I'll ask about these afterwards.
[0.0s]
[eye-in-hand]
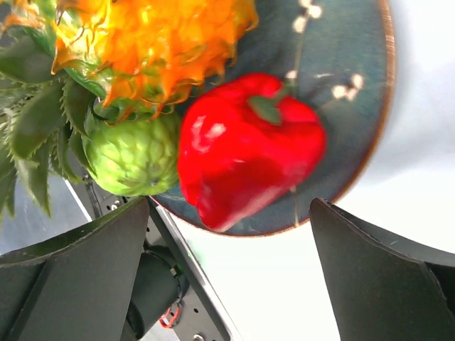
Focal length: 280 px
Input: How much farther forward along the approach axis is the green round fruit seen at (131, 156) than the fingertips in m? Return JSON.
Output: {"answer_m": 0.030}
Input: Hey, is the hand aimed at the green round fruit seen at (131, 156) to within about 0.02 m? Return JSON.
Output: {"answer": false}
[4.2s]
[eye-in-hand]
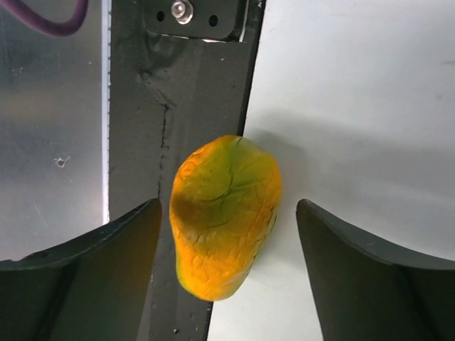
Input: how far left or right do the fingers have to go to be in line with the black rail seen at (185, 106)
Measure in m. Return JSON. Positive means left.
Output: {"left_m": 0.028}
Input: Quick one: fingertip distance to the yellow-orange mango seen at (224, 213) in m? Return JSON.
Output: {"answer_m": 0.015}
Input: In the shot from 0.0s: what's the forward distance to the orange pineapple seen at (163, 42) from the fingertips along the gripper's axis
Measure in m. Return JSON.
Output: {"answer_m": 0.032}
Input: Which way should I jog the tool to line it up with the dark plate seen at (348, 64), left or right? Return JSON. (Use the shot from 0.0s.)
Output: {"answer": "right"}
